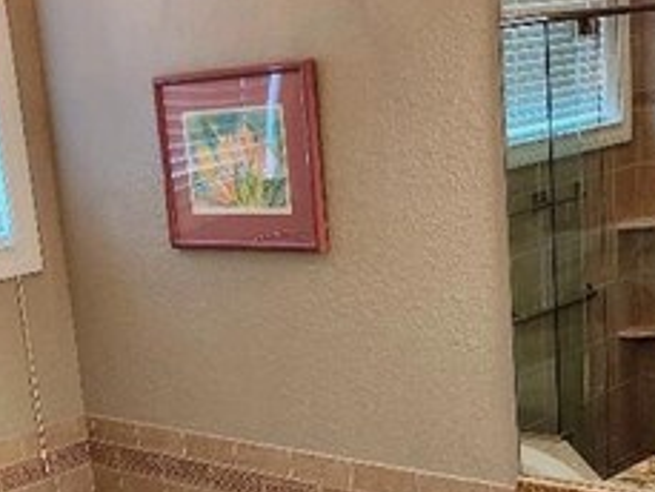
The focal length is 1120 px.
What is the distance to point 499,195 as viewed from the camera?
2.46m

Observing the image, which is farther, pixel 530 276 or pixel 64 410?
pixel 64 410

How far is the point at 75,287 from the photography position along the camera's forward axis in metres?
3.37

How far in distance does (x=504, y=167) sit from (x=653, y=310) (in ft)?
1.35

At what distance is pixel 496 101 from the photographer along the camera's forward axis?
2.43 metres

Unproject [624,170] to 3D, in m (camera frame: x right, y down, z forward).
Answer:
(0.57, -0.14, 2.33)

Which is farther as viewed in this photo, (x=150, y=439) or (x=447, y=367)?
(x=150, y=439)

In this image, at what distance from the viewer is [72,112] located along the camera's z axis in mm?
3241

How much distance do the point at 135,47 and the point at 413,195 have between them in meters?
0.95

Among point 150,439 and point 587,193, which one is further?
point 150,439

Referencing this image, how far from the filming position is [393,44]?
256cm

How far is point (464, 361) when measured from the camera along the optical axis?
258cm

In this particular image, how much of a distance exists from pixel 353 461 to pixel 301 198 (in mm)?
670

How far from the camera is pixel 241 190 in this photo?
2896mm

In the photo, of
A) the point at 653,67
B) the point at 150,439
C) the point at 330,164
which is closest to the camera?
the point at 653,67

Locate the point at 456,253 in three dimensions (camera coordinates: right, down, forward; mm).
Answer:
(275, 18, 2546)

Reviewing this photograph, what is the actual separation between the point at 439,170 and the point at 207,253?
0.77m

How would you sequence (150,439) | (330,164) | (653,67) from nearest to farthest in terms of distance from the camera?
1. (653,67)
2. (330,164)
3. (150,439)

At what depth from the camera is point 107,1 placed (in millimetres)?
3076

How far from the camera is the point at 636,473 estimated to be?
2.34 metres

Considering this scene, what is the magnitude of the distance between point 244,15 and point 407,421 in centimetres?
107

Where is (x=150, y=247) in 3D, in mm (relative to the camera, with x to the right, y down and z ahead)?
(-508, 4, 3159)

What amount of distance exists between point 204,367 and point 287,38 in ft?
3.09
